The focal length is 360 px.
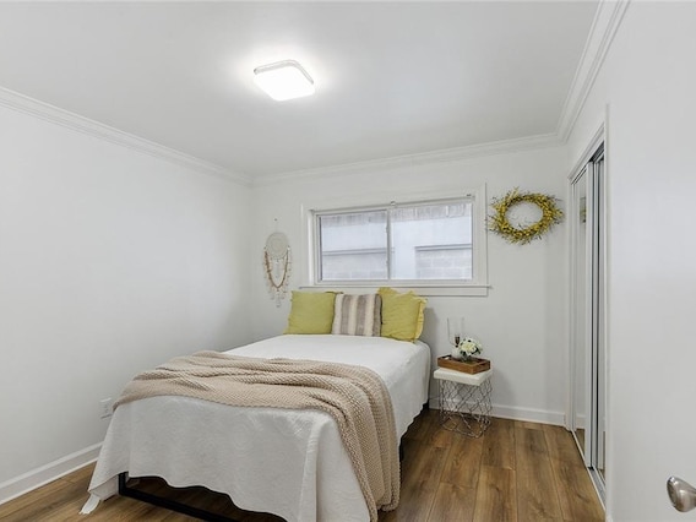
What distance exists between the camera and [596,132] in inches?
72.7

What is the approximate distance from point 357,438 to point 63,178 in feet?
8.44

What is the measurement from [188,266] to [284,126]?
1.63 metres

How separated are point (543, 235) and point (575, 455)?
1660 mm

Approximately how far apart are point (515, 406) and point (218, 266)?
124 inches

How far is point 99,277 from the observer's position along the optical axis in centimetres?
272

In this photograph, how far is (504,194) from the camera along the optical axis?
3.14m

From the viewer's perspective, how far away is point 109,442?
211cm

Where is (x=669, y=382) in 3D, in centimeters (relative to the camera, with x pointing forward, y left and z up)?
(105, -98, -37)

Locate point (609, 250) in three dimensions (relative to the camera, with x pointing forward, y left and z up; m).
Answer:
(1.62, -1.22, 0.05)

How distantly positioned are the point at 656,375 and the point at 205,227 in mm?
3591

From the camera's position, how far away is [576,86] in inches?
82.0

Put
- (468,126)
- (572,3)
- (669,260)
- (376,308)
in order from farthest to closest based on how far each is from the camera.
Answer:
(376,308)
(468,126)
(572,3)
(669,260)

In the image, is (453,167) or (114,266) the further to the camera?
(453,167)

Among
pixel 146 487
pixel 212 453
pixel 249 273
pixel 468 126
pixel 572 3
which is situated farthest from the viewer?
pixel 249 273

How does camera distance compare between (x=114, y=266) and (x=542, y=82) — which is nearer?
(x=542, y=82)

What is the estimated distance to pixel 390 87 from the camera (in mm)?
2183

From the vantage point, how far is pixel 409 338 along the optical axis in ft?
10.1

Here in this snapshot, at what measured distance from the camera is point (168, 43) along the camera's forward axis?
5.84 feet

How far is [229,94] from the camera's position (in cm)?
228

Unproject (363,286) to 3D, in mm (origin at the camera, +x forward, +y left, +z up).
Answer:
(3741, -165, -262)

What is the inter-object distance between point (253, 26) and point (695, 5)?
1576mm

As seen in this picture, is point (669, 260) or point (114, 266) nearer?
point (669, 260)
